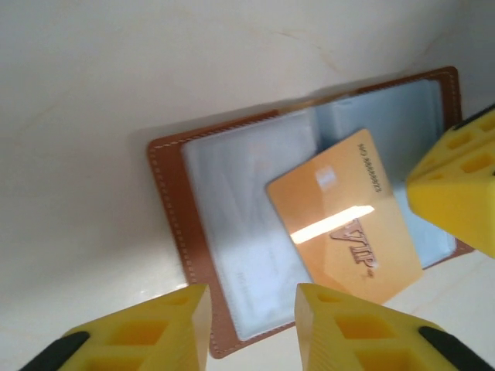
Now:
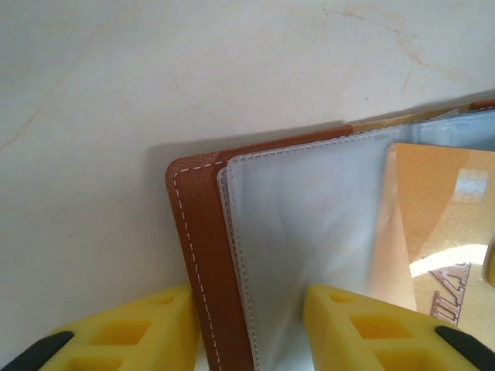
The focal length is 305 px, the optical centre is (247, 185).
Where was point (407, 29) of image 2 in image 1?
[327, 47]
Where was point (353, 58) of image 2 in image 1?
[290, 64]
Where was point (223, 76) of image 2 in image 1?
[201, 72]
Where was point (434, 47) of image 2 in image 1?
[345, 59]
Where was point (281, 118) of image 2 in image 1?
[240, 102]
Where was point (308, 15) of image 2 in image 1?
[259, 34]
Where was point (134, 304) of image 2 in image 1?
on the gripper
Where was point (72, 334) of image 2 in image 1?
on the gripper
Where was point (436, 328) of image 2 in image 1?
on the gripper
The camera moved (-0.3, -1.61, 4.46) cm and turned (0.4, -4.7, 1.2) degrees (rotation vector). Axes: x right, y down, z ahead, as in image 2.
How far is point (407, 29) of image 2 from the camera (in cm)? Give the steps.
In image 1: (327, 47)
Lens distortion: small
Without the rotation = (327, 47) rotated by (-0.4, 4.7, -1.2) degrees = (351, 44)
Shift in x = 351 − 407 = -56 px
Pixels from centre = 351 − 247 = 104 px
Depth = (focal length × move right − pixels from centre × move ahead) / shift = (305 × (-0.3) − 104 × 4.46) / (-56) = (-91.5 − 463.84) / (-56) = -555.34 / (-56) = 9.9 cm
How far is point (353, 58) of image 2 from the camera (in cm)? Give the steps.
In image 1: (290, 64)
Lens distortion: small
Without the rotation = (290, 64) rotated by (-0.4, 4.7, -1.2) degrees = (313, 64)
Shift in x = 313 − 353 = -40 px
Pixels from centre = 313 − 247 = 66 px
Depth = (focal length × move right − pixels from centre × move ahead) / shift = (305 × (-0.3) − 66 × 4.46) / (-40) = (-91.5 − 294.36) / (-40) = -385.86 / (-40) = 9.6 cm
